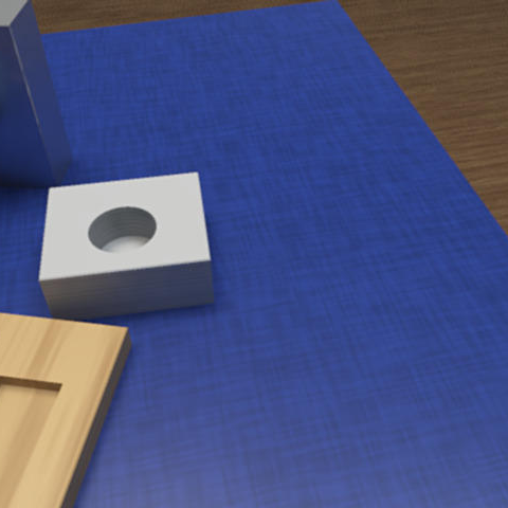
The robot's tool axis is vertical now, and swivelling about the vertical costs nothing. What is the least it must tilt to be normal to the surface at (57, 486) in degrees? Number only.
0
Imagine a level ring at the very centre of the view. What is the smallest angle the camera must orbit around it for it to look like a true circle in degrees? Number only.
45
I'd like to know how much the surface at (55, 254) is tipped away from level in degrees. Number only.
0
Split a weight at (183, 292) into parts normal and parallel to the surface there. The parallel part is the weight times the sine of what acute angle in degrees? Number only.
90
